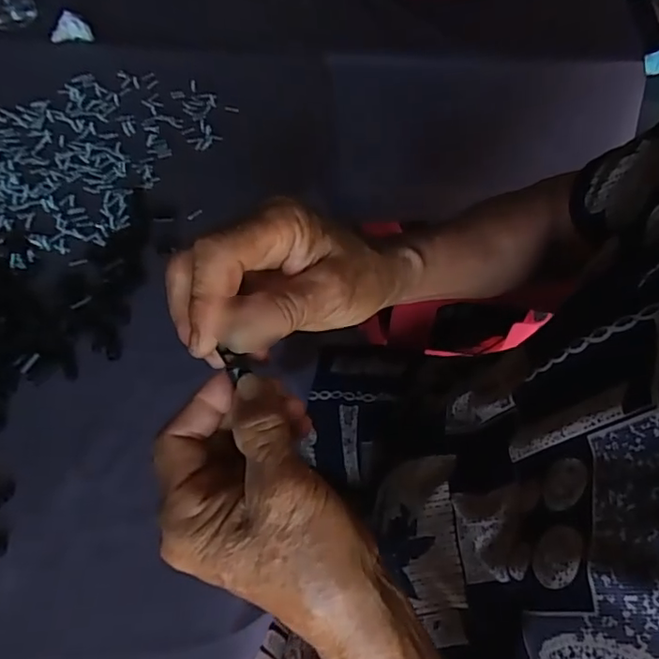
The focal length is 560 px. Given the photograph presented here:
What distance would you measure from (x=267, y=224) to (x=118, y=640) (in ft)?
0.859

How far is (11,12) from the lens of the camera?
2.401 ft

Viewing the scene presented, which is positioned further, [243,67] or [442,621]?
[243,67]

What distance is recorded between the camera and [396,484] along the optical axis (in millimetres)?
400

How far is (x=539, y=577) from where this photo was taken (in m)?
0.250

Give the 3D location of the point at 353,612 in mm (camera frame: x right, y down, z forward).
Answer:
(11, 105, 209)

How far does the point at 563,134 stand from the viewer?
2.131ft

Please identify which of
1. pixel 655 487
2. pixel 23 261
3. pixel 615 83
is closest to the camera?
pixel 655 487

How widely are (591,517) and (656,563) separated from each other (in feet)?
0.129

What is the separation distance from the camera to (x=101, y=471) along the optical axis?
404 millimetres

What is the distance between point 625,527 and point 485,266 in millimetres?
189

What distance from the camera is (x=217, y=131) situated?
0.566 m

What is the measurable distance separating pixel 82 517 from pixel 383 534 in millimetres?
195

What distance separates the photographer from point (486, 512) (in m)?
0.319

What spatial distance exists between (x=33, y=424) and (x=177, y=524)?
0.813 feet

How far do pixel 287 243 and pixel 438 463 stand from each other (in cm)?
19.8

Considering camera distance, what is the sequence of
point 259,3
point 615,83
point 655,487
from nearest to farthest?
1. point 655,487
2. point 615,83
3. point 259,3

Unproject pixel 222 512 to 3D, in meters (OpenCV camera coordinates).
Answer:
(-0.038, 0.069, 0.219)

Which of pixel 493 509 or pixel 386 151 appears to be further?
pixel 386 151

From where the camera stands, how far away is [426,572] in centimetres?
34.9

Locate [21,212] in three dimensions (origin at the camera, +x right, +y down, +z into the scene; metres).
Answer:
(-0.258, -0.100, 0.527)

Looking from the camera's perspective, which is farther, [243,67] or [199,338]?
[243,67]

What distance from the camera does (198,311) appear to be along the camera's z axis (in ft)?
0.777
